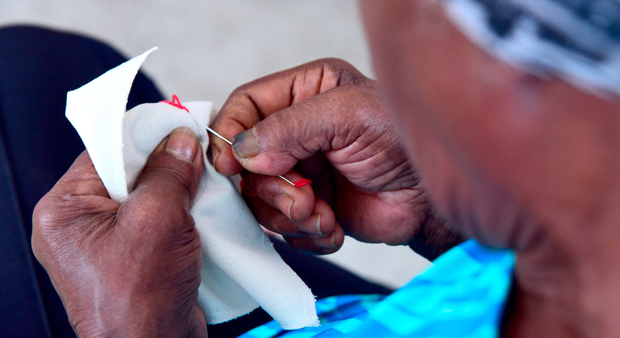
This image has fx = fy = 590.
Q1. Can u tell how long the sewing needle at (x=231, y=143) is
A1. 5.4 cm.

Q2. How far is the sewing needle at (x=231, y=143) away from the folded white cloth at (x=212, y=210)?
A2. 3.2 cm.

